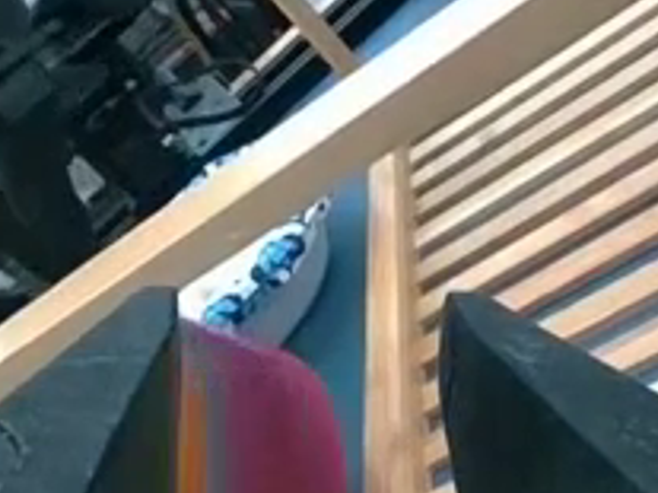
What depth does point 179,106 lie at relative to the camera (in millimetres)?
877

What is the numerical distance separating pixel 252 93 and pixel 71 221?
50.0cm

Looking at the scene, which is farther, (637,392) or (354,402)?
(354,402)

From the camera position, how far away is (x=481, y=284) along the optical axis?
1.409 feet

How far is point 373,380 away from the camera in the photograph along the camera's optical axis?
1.339ft

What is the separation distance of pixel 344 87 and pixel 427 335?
0.249 meters

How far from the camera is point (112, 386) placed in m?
0.082

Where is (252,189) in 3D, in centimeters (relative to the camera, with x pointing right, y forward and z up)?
(-1.4, 18.4, 1.0)

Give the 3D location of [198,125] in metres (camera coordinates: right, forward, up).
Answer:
(-0.107, 0.843, 0.099)

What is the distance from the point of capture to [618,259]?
0.386 m

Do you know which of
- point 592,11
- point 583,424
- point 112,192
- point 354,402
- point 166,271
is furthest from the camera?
point 112,192

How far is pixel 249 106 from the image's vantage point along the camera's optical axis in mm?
817

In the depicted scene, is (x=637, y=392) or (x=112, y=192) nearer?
(x=637, y=392)

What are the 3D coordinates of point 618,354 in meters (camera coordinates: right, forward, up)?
(0.092, 0.350, -0.034)

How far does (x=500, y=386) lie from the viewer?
0.089 metres

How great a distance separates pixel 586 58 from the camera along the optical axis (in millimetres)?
512

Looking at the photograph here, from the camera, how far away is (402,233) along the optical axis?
1.625ft

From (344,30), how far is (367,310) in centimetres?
36.9

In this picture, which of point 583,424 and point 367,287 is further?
point 367,287

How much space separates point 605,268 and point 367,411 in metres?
0.100

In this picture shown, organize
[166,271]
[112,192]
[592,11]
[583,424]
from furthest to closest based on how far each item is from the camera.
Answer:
[112,192], [166,271], [592,11], [583,424]

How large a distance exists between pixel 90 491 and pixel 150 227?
0.446 feet

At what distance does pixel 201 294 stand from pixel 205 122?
0.391 metres
